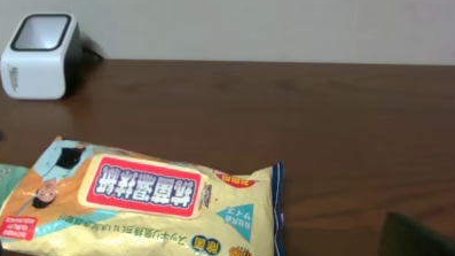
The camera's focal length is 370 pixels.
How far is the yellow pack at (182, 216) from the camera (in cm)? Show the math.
Physical size ≈ 19.9 cm
Edges: (26, 176), (281, 241)
Size in pixels = sqrt((281 - 26)^2 + (241 - 176)^2) = 263 px
Depth = focal length * physical size / size in pixels = 370 * 19.9 / 263 = 28.0 cm
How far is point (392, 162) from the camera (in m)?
0.369
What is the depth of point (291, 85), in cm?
51.6
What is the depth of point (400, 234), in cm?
8.7
